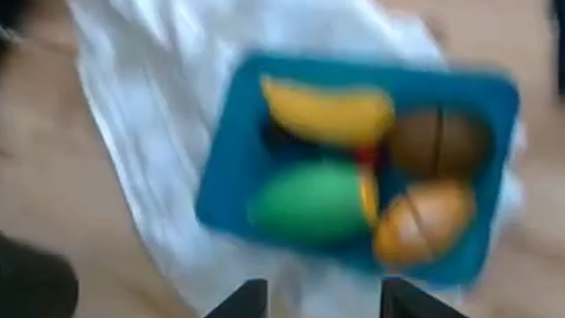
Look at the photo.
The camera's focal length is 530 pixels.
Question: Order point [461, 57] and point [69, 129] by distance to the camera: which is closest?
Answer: point [461, 57]

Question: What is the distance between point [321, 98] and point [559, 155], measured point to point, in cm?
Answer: 16.5 cm

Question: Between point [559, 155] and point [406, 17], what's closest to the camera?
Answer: point [559, 155]

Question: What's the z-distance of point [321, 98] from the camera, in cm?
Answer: 37.3 cm

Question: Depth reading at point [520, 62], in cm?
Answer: 38.2 cm

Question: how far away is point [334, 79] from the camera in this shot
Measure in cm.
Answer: 36.6 cm

